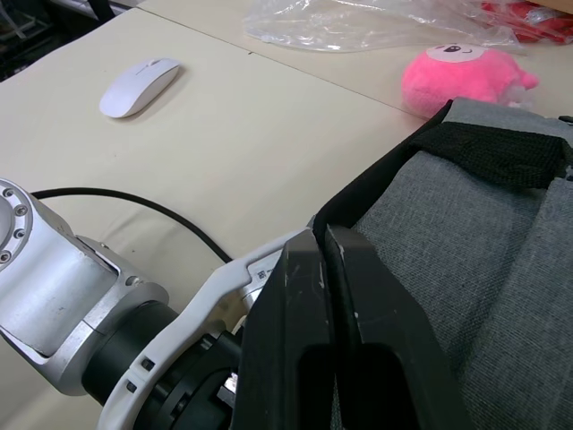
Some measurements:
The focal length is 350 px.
Seen from the camera, the point at x=477, y=175 lies at a depth of 12.1 cm.
The camera is separated from the point at x=138, y=410 by 12.7 cm.
The estimated distance from the point at x=183, y=216 to the point at x=215, y=376 is 18.4 cm.
Judging by eye, the point at x=168, y=264 is 27.0 cm from the camera.
From the viewpoint of this photo, the point at x=64, y=237 is 16.3 cm away.
